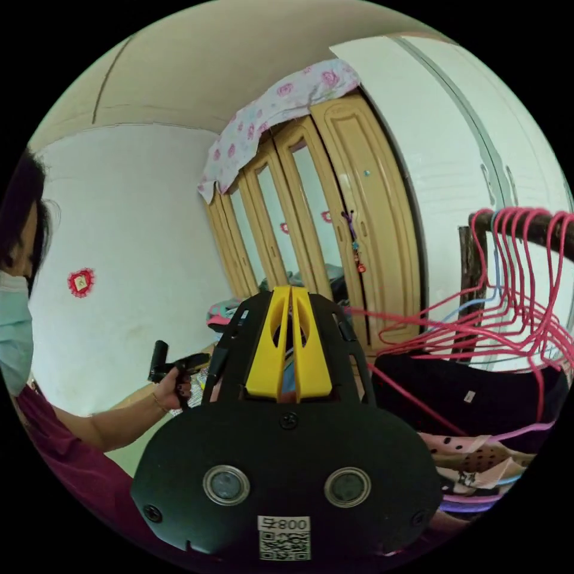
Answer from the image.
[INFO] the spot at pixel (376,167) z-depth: 1.20 m
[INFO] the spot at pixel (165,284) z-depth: 2.09 m
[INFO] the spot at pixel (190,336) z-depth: 2.36 m
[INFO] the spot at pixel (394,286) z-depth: 1.53 m
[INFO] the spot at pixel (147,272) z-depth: 1.88 m
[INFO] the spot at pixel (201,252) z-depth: 2.49 m
